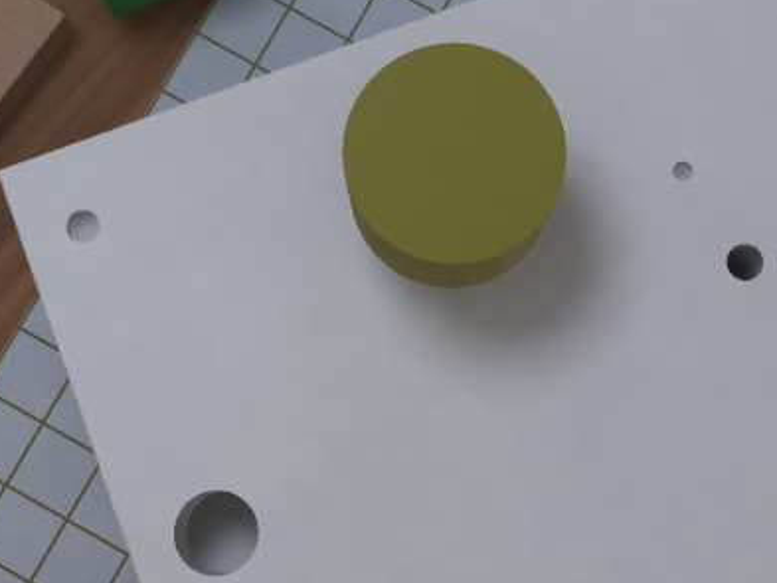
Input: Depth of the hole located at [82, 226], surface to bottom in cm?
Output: 0.6 centimeters
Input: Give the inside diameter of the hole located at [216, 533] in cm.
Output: 2.2 centimeters
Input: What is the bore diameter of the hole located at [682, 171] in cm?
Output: 0.5 centimeters
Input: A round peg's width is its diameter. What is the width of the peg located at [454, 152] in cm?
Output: 5.4 centimeters
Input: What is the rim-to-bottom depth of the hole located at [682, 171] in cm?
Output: 0.4 centimeters
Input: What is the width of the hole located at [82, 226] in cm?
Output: 0.9 centimeters
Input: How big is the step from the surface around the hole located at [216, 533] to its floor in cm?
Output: 3.1 centimeters
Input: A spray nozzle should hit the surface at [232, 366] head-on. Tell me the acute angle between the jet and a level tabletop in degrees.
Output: 90°
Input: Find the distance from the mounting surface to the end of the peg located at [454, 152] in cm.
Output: 5.6 centimeters
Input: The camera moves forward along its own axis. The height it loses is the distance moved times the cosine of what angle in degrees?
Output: 6°
